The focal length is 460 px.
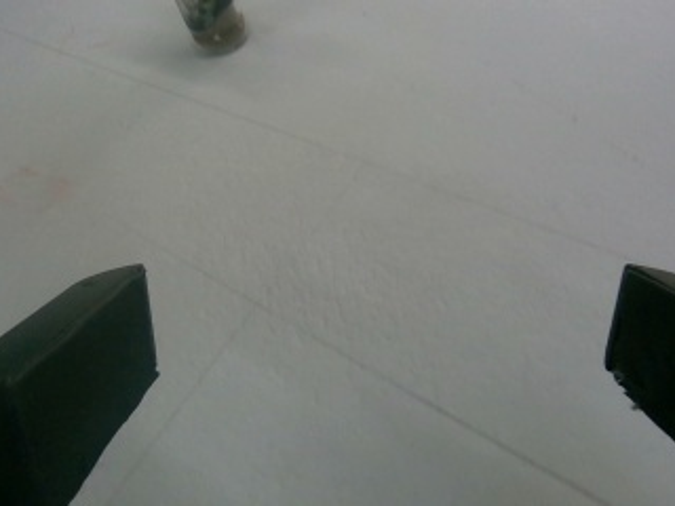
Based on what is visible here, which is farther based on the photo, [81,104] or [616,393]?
[81,104]

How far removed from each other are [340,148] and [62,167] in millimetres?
169

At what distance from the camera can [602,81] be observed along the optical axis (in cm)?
24.4

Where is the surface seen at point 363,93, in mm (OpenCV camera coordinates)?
(15, -93, 267)

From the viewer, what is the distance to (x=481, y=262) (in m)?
0.20

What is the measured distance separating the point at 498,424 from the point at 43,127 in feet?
1.04

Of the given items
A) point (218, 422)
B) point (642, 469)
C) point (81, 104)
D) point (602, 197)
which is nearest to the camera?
point (642, 469)

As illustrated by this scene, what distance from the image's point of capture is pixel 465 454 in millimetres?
161

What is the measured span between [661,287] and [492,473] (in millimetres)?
105

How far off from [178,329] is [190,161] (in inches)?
4.05

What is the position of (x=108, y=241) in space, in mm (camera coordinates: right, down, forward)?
(-119, -6, 237)

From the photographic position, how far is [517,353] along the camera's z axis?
176 mm

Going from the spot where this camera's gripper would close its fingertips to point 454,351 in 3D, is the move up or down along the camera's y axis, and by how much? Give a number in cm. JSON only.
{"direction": "down", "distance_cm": 3.2}

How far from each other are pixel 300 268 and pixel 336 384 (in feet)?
0.18

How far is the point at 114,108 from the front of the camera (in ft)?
0.97

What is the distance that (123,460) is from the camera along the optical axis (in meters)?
0.18

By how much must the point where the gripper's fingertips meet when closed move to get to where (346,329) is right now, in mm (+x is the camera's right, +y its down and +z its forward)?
(-5, 26, 79)

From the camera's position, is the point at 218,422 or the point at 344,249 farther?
the point at 344,249

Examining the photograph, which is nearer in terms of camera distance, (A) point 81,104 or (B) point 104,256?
(B) point 104,256

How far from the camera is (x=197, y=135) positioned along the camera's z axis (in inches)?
10.61

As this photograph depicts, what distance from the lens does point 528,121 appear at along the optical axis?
237mm

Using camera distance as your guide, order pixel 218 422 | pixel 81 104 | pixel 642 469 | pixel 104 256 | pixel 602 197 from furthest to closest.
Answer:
pixel 81 104 → pixel 104 256 → pixel 602 197 → pixel 218 422 → pixel 642 469

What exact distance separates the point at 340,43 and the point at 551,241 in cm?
18.7

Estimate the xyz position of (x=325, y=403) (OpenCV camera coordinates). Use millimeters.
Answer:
(-4, 58, 177)

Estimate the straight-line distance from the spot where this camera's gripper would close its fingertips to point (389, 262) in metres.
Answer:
0.09

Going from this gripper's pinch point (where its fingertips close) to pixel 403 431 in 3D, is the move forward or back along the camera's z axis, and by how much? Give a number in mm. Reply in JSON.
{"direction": "forward", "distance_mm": 56}

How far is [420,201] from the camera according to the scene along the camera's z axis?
0.22 m
